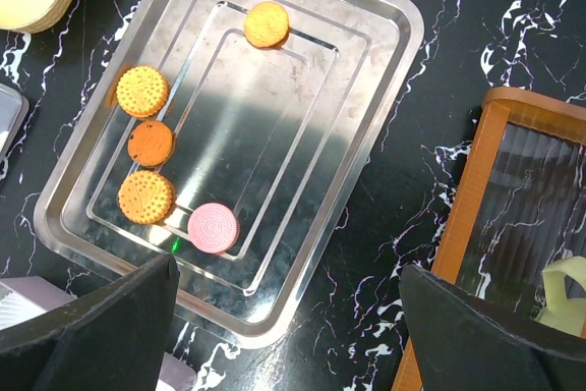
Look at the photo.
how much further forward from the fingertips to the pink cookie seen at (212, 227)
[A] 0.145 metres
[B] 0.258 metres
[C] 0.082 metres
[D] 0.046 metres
[A] 0.145 metres
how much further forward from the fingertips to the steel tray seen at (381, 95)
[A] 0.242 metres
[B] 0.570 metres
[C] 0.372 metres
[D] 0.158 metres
[A] 0.242 metres
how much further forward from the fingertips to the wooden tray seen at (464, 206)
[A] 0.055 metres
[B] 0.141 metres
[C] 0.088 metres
[B] 0.141 metres
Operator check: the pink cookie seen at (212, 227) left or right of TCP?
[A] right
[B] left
[B] left
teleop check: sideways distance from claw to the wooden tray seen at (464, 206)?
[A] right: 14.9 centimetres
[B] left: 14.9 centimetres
[A] right: 14.9 centimetres
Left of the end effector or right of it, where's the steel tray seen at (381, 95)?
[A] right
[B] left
[A] right
